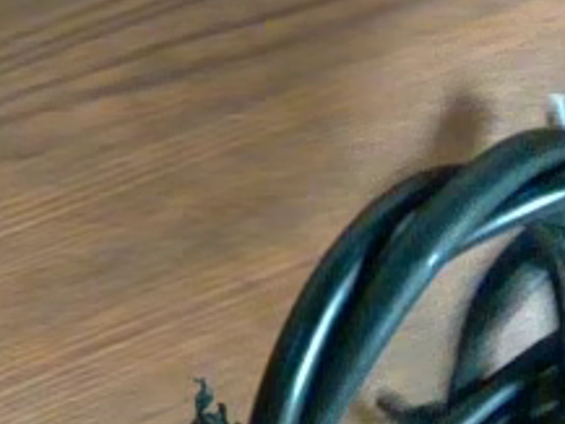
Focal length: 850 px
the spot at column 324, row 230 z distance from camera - 27.8 cm.
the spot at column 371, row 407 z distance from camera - 27.8 cm.
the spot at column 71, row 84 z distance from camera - 26.5 cm.
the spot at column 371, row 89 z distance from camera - 28.3 cm.
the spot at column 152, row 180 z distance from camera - 26.8 cm.
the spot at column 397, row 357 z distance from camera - 27.9 cm.
